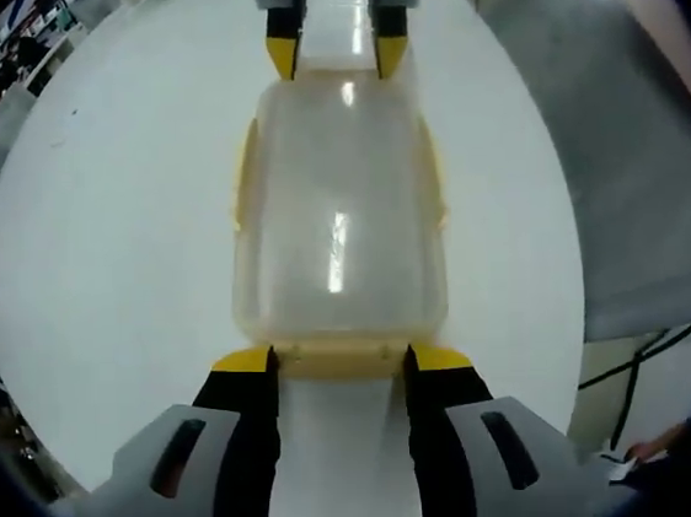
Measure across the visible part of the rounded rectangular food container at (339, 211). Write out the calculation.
True span ~ 12.5 cm
Opposite edges: (236, 207), (442, 204)
Span in the image = sqrt((442 - 236)**2 + (207 - 204)**2) = 206 px
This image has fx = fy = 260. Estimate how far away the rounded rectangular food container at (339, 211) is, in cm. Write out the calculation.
Depth = focal length * true span / span in the image = 260 * 12.5 / 206 = 15.8 cm
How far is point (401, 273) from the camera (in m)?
0.137
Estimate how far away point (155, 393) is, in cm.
11.0
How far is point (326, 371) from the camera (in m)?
0.112
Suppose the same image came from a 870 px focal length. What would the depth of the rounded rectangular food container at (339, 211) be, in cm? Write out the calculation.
Depth = focal length * true span / span in the image = 870 * 12.5 / 206 = 52.8 cm
